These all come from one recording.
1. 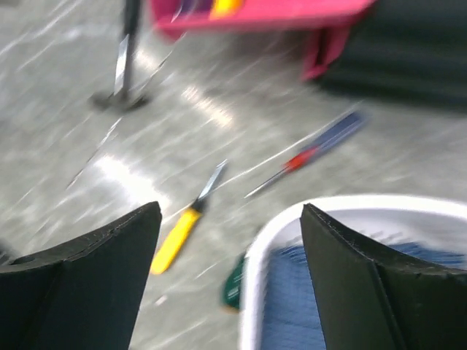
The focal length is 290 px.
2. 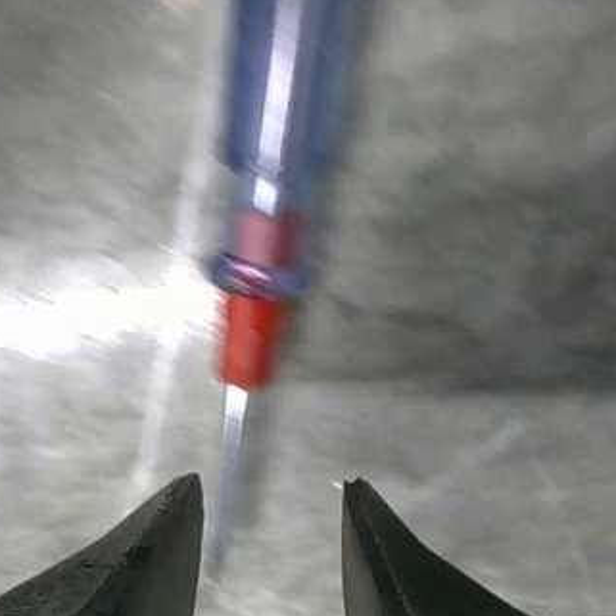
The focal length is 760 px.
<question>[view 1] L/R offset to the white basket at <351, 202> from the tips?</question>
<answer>Around 4.0 inches right.</answer>
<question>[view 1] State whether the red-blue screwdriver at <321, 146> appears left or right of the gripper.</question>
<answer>The red-blue screwdriver at <321, 146>? right.</answer>
